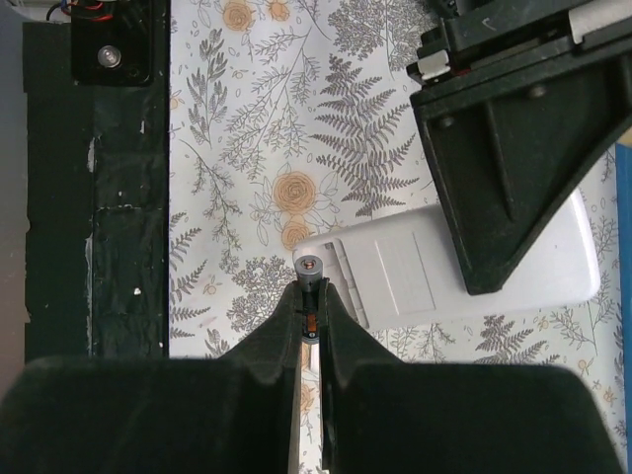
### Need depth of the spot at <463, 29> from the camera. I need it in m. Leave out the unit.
0.120

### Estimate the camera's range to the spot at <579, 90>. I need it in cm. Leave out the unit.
12.5

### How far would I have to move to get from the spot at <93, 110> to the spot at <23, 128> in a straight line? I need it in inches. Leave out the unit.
2.5

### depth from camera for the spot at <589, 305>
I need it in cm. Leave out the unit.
38.2

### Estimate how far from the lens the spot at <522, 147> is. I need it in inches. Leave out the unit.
5.4

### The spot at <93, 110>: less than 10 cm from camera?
no

